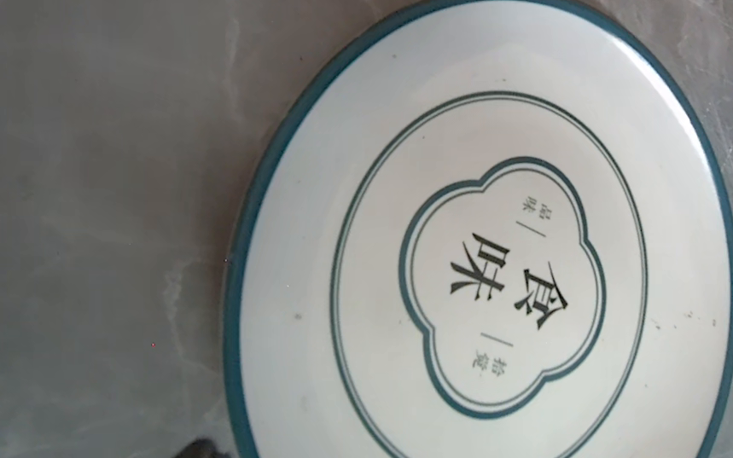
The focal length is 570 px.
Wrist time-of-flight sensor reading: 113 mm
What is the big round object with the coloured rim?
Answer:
A plate
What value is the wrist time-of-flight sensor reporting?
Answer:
The wrist time-of-flight sensor is reporting 113 mm.
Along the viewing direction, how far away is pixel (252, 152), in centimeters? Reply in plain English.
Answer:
About 17.0 cm from the camera.
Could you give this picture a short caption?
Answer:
Decorated plate on a grey marbled surface
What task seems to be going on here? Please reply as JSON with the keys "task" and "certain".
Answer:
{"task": "unclear, perhaps approaching or inspecting a plate", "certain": false}
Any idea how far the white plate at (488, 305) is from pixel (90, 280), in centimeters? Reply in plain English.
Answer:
It's about 10.7 cm.
